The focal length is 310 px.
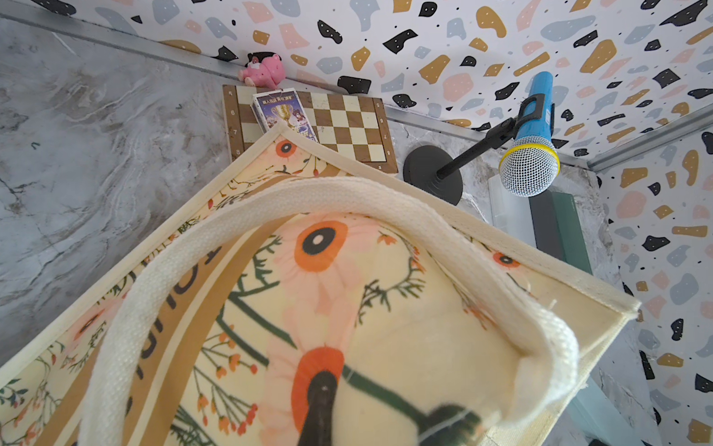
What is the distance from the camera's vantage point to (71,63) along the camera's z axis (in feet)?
1.11

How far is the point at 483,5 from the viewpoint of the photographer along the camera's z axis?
16.08 inches

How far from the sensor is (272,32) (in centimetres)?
41.2

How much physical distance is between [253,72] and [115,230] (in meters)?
0.25

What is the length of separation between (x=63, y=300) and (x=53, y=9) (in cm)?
32.5

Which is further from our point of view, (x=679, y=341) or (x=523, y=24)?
(x=679, y=341)

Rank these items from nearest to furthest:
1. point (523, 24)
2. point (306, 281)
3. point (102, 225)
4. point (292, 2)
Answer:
point (306, 281)
point (102, 225)
point (292, 2)
point (523, 24)

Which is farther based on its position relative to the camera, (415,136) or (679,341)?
(679,341)

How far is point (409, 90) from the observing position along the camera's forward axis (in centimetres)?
53.6

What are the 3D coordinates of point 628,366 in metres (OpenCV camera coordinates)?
(0.549, 0.272, 0.642)

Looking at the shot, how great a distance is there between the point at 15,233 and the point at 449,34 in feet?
1.80

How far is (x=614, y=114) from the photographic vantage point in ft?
2.11

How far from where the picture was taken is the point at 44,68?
32.5cm

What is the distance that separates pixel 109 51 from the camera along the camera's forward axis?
1.183 feet

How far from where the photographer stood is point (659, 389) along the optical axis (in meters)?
0.67

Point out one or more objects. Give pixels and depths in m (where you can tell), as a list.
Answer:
- brown checkered chessboard (347, 125): 0.446 m
- black stand (435, 176): 0.516 m
- white rope handle (238, 214)

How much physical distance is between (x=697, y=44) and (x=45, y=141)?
875mm

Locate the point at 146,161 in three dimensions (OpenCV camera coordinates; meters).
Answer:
(-0.246, -0.066, 0.345)
